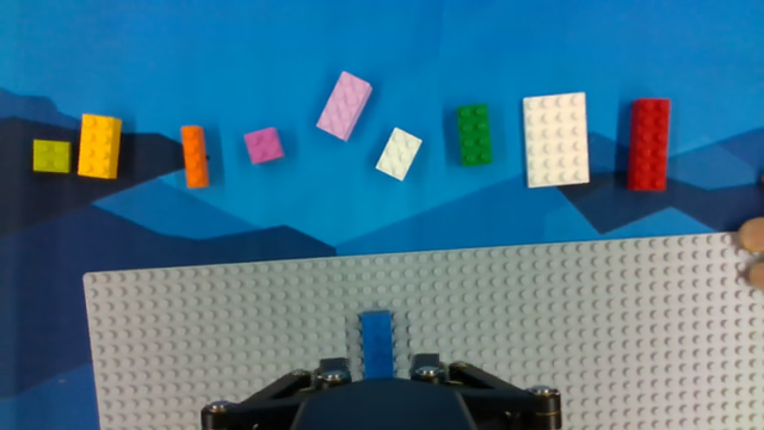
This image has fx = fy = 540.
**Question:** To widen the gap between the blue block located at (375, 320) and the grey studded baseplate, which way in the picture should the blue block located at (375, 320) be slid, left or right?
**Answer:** left

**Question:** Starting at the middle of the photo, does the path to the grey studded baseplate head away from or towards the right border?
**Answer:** towards

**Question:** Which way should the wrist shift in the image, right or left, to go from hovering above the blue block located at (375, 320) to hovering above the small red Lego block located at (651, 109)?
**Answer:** right

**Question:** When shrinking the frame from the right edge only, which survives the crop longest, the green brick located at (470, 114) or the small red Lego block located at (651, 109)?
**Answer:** the green brick

